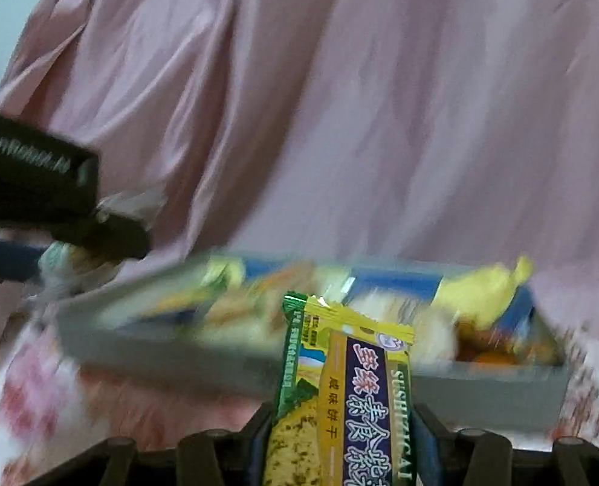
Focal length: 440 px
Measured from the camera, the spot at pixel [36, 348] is 13.5 in away.
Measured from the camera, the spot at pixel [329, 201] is 21.8 in away.
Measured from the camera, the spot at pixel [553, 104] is 17.6 in away.
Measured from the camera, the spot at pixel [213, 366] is 10.1 in away.
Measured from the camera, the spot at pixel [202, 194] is 19.6 in away.
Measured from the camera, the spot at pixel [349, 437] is 4.4 in away.
